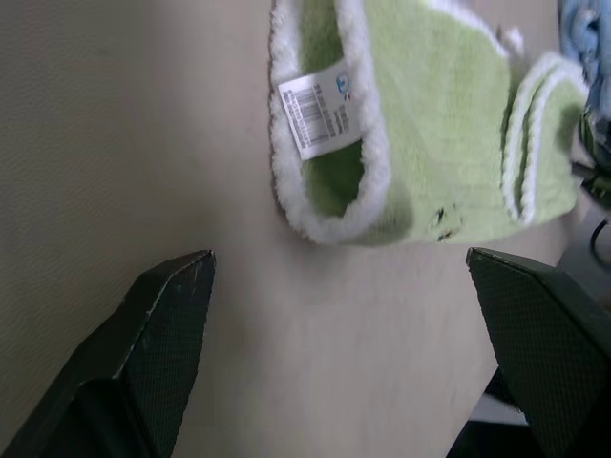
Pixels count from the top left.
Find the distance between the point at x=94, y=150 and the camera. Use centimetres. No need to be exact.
Roughly 8 centimetres

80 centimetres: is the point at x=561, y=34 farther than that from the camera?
No

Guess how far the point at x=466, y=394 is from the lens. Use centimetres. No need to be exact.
Roughly 22 centimetres

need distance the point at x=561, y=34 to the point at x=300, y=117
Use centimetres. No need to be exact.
Roughly 47 centimetres

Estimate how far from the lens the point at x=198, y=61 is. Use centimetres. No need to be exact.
Roughly 10 centimetres

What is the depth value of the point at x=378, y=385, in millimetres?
Roughly 151 millimetres

